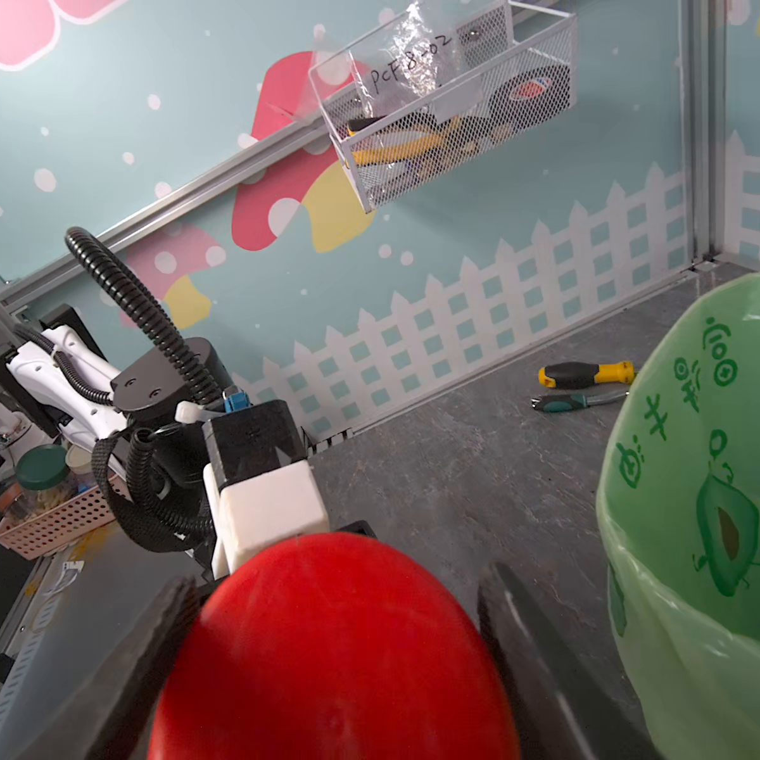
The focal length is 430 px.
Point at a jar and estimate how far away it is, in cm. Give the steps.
Pixel: (42, 473)
Edge pixels: (30, 450), (48, 509)
Size in the image = sqrt((48 - 30)**2 + (509 - 450)**2) = 62 px
Actual size ~ 10.8 cm
Depth = focal length * actual size / size in the image = 430 * 10.8 / 62 = 74.9 cm
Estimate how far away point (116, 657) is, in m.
0.07
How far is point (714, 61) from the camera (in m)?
0.56
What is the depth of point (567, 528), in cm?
44.3
